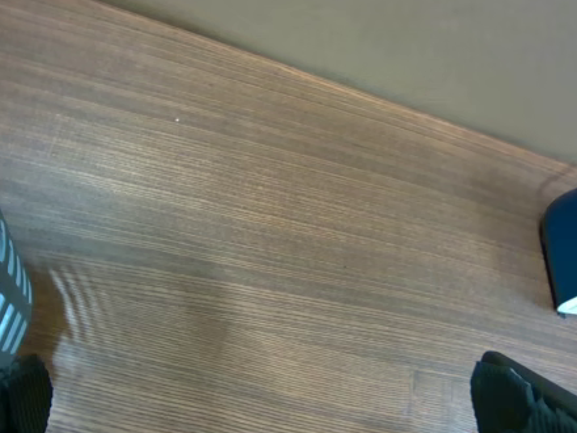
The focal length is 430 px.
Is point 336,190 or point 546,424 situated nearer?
point 546,424

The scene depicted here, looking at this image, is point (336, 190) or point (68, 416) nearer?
point (68, 416)

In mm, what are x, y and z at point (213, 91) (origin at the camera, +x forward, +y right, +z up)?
(420, -75, 124)

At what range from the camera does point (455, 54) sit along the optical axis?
0.420m

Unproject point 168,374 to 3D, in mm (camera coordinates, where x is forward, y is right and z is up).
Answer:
(308, -89, -117)

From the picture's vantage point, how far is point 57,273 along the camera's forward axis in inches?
12.32

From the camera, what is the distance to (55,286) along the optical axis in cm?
30.9

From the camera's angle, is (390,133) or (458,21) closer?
(458,21)

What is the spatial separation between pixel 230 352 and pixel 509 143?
15.74 inches

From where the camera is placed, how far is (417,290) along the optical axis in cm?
39.7

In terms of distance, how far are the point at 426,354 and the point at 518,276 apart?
14.0cm

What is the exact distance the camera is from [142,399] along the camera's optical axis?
29.6 cm

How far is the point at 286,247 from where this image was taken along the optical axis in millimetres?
376

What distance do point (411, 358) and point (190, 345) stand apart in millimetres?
188

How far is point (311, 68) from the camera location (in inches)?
18.25

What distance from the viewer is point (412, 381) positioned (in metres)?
0.361

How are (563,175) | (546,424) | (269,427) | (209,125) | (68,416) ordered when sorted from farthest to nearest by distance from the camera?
(563,175)
(209,125)
(269,427)
(68,416)
(546,424)

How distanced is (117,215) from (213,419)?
6.94 inches

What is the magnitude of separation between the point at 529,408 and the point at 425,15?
38.6cm

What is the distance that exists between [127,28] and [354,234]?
11.96 inches

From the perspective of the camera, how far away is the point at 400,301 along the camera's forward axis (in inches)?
15.25

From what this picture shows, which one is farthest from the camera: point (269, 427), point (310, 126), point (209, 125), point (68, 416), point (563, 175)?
point (563, 175)

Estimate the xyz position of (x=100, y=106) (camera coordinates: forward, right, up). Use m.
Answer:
(0.378, -0.171, 0.100)
